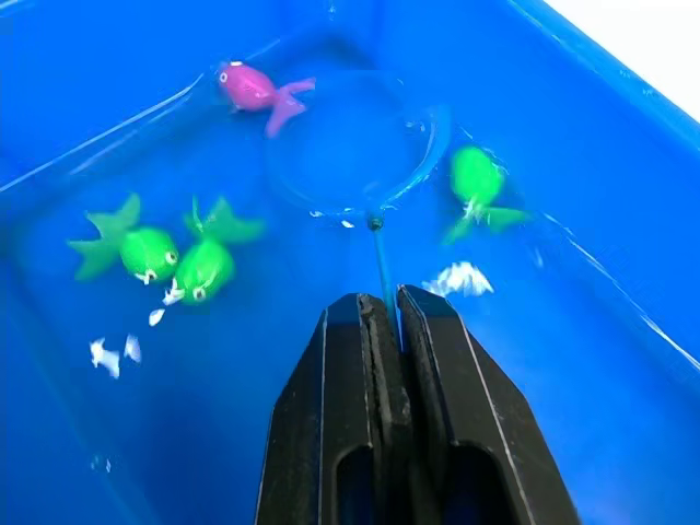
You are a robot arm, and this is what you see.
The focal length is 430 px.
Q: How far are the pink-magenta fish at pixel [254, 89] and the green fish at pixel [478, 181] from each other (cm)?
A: 9.0 cm.
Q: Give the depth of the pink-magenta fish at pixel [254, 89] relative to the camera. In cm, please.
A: 16.2 cm.
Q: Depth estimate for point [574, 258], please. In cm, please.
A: 14.6 cm.
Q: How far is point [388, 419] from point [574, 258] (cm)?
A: 11.3 cm.
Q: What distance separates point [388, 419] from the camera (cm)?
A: 6.1 cm.
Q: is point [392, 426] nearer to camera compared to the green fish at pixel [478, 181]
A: Yep.
